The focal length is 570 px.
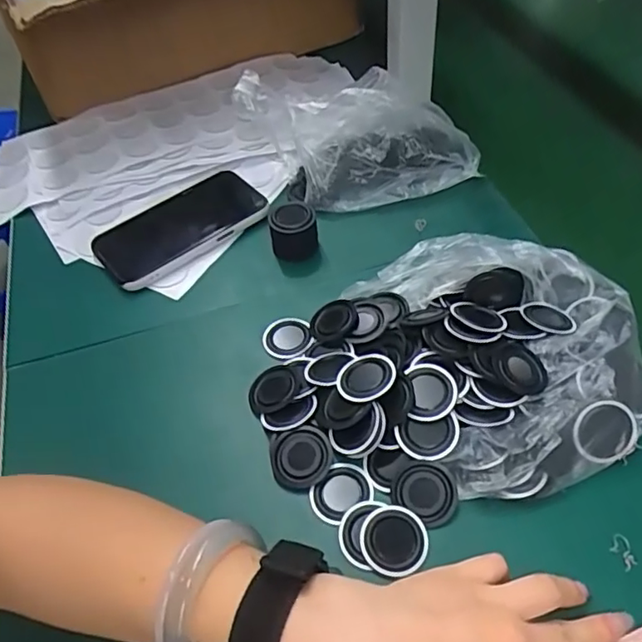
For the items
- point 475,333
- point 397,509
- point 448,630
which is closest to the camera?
point 448,630

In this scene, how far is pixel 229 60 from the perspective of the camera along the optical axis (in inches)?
26.49

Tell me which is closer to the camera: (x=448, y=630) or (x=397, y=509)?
(x=448, y=630)

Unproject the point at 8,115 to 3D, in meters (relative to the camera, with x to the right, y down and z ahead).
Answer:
(-0.687, -0.454, 1.287)

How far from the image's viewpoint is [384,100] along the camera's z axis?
0.498 m

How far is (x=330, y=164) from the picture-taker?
0.518 m

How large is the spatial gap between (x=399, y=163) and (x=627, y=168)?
33.9cm

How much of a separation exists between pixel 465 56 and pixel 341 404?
0.427 m

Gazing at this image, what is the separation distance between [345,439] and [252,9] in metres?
0.502

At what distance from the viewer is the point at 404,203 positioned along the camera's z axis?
1.725 feet

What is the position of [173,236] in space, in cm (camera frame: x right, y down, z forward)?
(-13.1, -7.5, 51.4)

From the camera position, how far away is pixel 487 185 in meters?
0.525

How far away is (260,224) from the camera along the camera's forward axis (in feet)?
1.728

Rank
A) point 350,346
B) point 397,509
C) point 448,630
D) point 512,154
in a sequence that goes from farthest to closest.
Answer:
1. point 512,154
2. point 350,346
3. point 397,509
4. point 448,630

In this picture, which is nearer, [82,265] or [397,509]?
[397,509]

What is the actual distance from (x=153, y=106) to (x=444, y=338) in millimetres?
462

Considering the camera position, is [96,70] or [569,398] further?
[96,70]

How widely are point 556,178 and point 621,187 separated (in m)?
0.083

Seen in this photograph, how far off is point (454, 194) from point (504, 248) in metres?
0.125

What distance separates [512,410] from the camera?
360mm

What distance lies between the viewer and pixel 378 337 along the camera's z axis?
1.350ft

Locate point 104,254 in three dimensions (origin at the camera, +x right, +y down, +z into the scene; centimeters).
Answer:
(-19.1, -5.9, 51.3)

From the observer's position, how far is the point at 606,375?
35.8 centimetres
